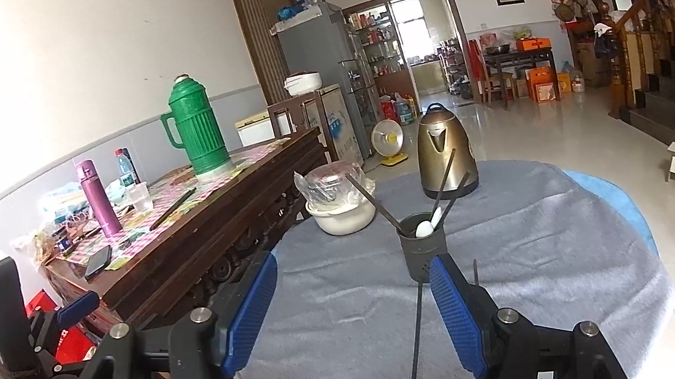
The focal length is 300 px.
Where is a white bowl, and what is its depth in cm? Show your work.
Location: (351, 219)
Edges: (315, 219), (373, 216)
Apparent size = √((373 − 315)² + (219 − 216)²) = 58 px
True size ≈ 13.8 cm
Depth = focal length × true size ÷ apparent size = 300 × 13.8 ÷ 58 = 71.4 cm
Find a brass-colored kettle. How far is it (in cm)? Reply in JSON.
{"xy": [440, 134], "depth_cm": 66.0}
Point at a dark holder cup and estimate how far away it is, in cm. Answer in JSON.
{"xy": [418, 250], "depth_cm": 44.7}
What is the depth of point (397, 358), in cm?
34.5
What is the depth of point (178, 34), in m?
1.628
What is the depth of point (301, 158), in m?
0.997
